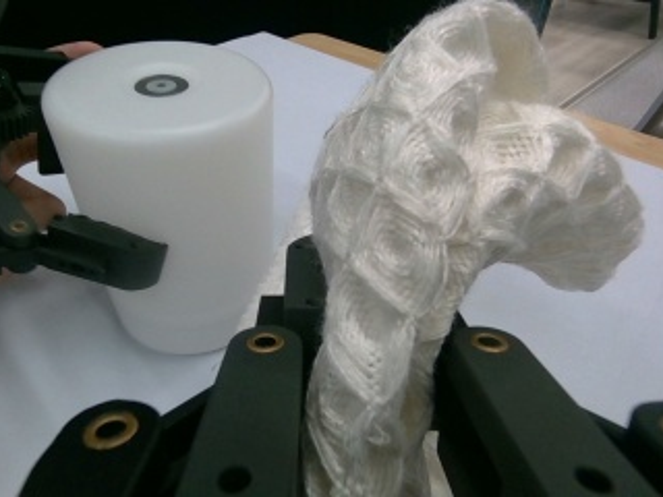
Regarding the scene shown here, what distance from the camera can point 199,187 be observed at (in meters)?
0.173

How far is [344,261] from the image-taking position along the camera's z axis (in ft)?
0.240

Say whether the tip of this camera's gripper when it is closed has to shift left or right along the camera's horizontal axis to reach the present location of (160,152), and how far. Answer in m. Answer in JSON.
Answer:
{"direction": "left", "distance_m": 0.065}

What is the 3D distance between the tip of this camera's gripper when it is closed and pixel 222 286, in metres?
0.111

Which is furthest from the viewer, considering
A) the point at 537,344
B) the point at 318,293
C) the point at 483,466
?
the point at 537,344

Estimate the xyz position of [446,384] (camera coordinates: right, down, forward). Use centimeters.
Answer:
(1.9, 2.2, 7.4)

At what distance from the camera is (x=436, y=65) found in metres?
0.072

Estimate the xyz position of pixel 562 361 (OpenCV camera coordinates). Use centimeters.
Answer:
(11.4, 5.6, 22.5)

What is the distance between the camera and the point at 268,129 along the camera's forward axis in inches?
7.57

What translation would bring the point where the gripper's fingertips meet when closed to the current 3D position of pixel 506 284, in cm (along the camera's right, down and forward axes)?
(9.7, 1.5, 15.1)

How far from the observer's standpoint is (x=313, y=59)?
53.4 cm

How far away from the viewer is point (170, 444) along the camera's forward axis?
0.062 m

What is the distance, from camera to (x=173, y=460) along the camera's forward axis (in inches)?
2.46

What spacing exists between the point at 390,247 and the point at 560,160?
0.033 m

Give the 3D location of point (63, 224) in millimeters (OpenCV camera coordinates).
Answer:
(-102, -9, 167)

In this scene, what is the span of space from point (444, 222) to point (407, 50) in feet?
0.096

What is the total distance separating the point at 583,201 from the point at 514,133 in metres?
0.017

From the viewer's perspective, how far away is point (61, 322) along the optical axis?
9.67 inches

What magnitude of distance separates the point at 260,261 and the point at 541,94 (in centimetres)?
16.0

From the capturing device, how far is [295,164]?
362 mm

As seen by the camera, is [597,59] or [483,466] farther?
[597,59]

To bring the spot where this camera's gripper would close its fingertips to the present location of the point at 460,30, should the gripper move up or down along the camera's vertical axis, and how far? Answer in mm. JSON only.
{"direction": "up", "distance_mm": 42}

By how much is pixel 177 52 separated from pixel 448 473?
197 mm

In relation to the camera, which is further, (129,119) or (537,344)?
(537,344)

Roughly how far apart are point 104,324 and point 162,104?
0.138 metres

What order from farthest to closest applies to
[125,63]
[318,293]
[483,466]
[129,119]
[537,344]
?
[537,344]
[125,63]
[129,119]
[318,293]
[483,466]

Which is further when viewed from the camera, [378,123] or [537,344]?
[537,344]
